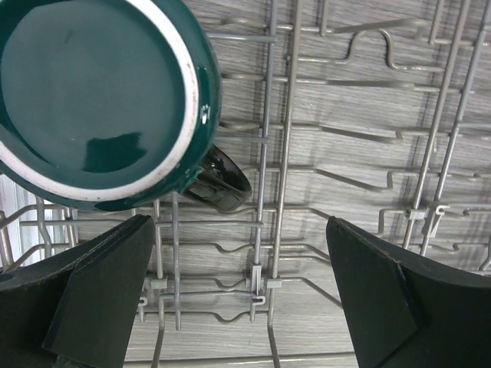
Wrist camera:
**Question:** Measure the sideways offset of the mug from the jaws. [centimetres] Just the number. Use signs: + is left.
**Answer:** 3.8

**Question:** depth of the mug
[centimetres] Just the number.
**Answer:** 9.2

